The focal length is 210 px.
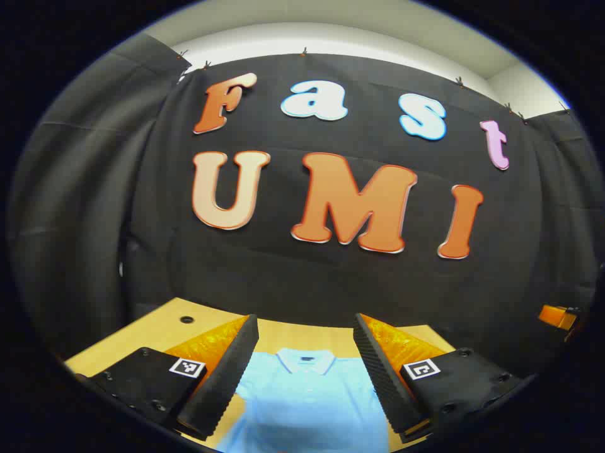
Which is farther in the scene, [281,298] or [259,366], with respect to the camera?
[281,298]

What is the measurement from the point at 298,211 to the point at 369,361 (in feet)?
1.921

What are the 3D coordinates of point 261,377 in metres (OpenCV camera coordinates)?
(-0.112, 0.454, 0.381)

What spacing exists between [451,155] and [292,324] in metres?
0.943

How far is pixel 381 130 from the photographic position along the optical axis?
57.3cm

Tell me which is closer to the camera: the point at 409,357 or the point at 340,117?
the point at 409,357

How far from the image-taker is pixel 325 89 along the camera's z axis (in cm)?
58.9

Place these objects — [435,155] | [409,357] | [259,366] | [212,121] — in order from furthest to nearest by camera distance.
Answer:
[212,121] > [435,155] > [259,366] > [409,357]

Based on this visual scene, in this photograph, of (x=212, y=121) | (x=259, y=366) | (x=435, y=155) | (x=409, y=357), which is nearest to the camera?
(x=409, y=357)

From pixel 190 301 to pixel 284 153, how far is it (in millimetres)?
794

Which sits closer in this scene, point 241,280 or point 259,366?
point 259,366

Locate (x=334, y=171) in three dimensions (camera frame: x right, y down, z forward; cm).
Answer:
(10.2, -19.9, 61.2)

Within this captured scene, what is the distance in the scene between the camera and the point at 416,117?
53.4 centimetres

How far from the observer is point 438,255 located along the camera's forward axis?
1.886 ft

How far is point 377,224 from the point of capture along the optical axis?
1.982 ft

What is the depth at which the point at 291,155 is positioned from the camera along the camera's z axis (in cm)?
64.0

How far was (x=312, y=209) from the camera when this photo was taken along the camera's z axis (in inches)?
25.26

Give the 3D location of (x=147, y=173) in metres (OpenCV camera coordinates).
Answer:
(-0.651, -0.254, 0.631)

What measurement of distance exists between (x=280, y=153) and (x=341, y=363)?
2.593 ft

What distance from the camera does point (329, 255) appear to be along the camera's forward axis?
651mm

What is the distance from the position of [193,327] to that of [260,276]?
0.343 m

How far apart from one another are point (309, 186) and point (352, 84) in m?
0.501

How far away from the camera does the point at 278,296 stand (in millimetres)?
702
